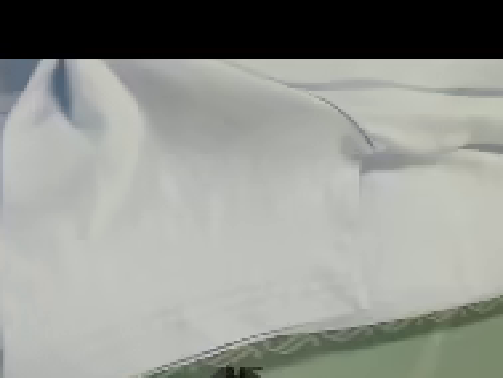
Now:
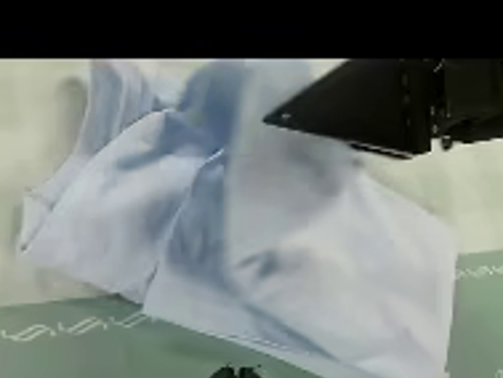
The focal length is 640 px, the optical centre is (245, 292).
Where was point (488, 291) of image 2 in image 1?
out of view
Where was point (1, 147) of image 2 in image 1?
out of view
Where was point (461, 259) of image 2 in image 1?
out of view
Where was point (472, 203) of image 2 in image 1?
out of view
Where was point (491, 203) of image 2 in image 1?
out of view
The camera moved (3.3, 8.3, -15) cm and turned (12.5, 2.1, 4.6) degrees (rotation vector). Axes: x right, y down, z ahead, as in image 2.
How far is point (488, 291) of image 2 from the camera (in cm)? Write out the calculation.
In image 1: out of view, so can't triangulate
Estimated depth ≈ 59.6 cm
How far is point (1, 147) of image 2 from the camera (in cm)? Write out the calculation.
In image 1: out of view, so can't triangulate
Estimated depth ≈ 40.7 cm
